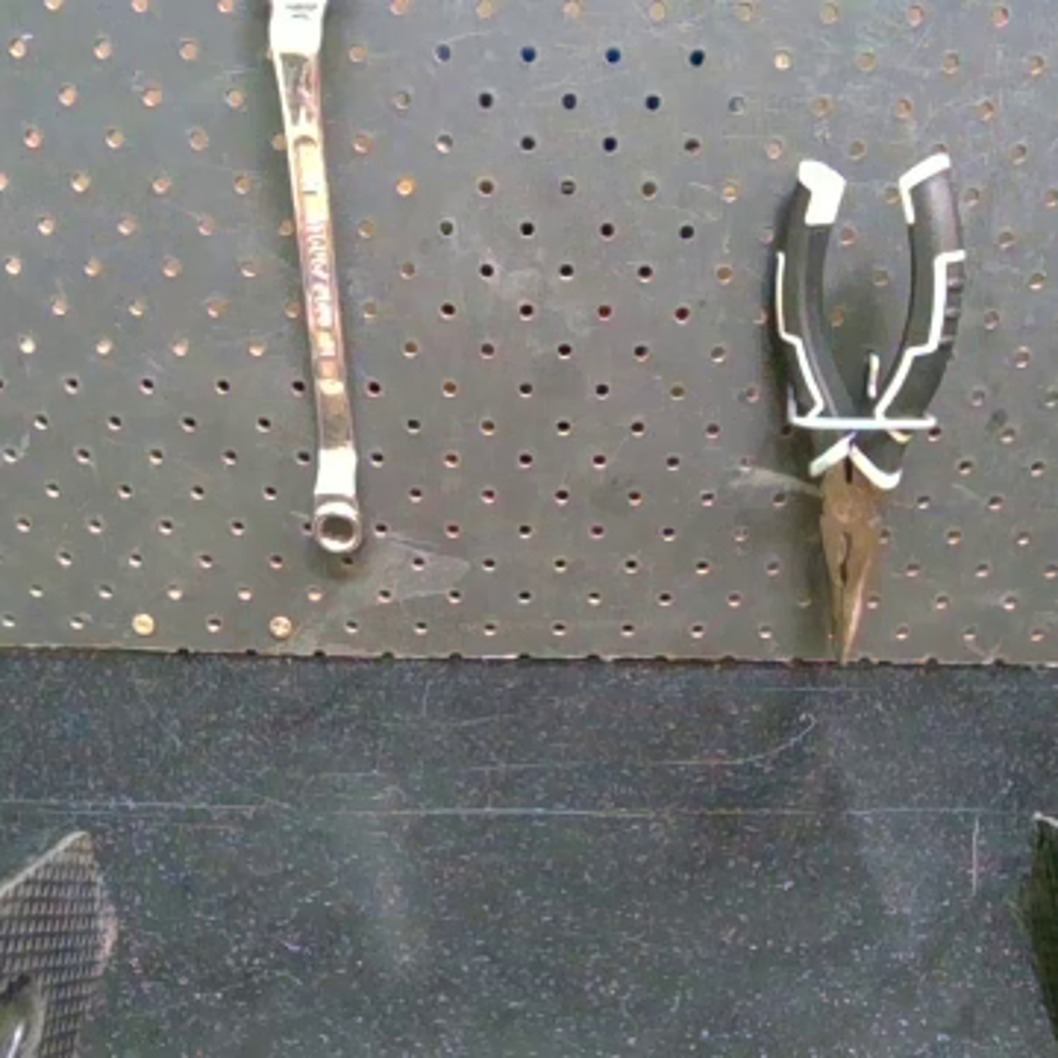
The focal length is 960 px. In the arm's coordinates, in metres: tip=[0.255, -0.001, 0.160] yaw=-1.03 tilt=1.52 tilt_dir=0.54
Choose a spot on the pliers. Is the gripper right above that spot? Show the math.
Pliers: pixel (924, 318)
Going straight down, the gripper lands: below the picture
Offset right in the picture ≈ 0.100 m
Offset up in the picture ≈ 0.215 m
Picture right, in the arm's axes = (cos(yaw), sin(yaw)) = (cos(-1.03), sin(-1.03)) = (0.515, -0.857)
Picture up, in the arm's axes = (-sin(yaw), cos(yaw)) = (0.857, 0.515)
Move = offset right · picture right + offset up · picture up = 0.100 · (0.515, -0.857) + 0.215 · (0.857, 0.515) = (0.236, 0.025) m
New position = tip + move = (0.255, -0.001) + (0.236, 0.025) = (0.491, 0.024) m
Distance to move = √(0.236² + 0.025²) = 0.237 m
Lined up (within 0.02 m)? 0.237 ≥ 0.02, so no
